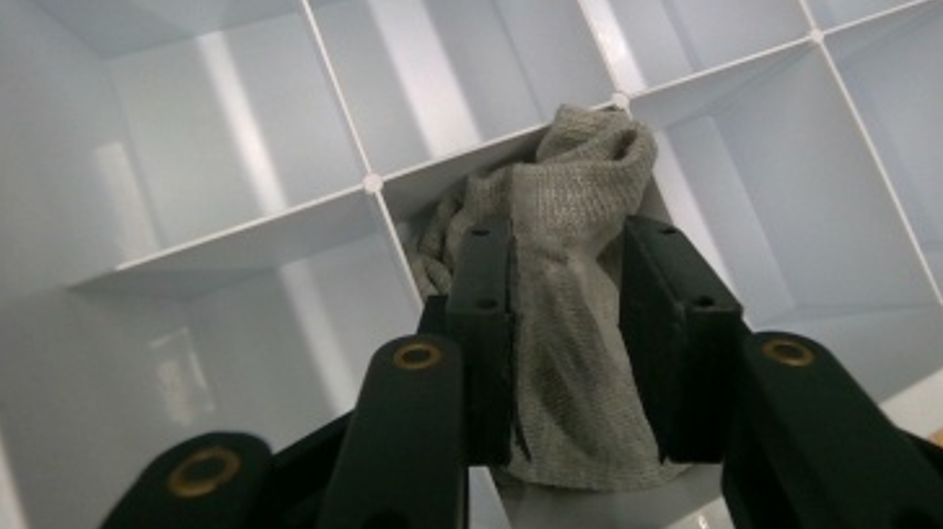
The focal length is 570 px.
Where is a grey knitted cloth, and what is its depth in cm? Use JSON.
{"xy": [566, 198], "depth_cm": 11.0}
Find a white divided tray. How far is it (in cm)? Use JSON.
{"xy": [257, 73], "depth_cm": 16.7}
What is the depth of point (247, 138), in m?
0.163
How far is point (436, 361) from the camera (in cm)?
6.4
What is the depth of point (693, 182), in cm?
19.0
